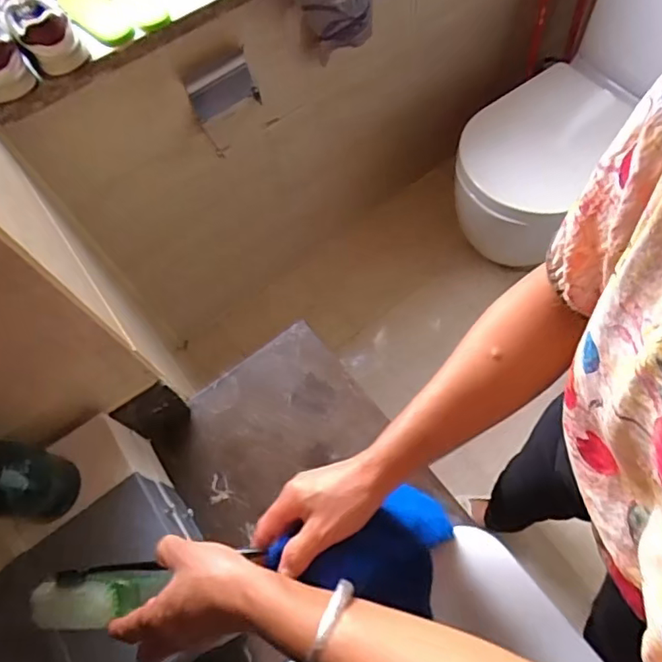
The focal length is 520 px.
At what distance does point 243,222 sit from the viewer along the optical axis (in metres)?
1.361

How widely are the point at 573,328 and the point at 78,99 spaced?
2.416 ft

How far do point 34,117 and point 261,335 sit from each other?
0.966m

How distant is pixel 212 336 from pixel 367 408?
930mm

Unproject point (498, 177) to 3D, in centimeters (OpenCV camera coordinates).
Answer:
(49.8, -45.8, 150.5)

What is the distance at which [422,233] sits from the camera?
1.592 meters

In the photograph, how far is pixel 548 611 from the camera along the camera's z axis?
522 millimetres

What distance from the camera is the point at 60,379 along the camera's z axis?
557 millimetres

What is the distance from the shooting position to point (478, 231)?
1307 millimetres

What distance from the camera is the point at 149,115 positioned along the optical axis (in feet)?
2.910

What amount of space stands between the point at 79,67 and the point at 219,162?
0.393m

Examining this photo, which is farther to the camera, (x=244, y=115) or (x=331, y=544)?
(x=244, y=115)

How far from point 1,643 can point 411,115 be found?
133.2cm

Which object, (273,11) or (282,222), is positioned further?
(282,222)

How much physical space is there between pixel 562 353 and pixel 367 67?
91.1cm

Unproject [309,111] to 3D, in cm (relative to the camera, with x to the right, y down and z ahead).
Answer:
(-4.9, -50.4, 115.9)

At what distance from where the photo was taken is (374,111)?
50.20 inches

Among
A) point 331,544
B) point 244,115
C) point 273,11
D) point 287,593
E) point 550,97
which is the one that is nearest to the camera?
point 287,593

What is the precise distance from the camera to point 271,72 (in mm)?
977

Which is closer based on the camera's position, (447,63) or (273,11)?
(273,11)

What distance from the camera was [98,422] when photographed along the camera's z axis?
61.1 cm

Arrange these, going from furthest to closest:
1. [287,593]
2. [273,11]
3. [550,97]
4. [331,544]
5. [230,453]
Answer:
[550,97]
[273,11]
[230,453]
[331,544]
[287,593]

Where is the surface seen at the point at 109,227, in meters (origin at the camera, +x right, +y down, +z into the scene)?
(-0.460, -0.218, 1.085)
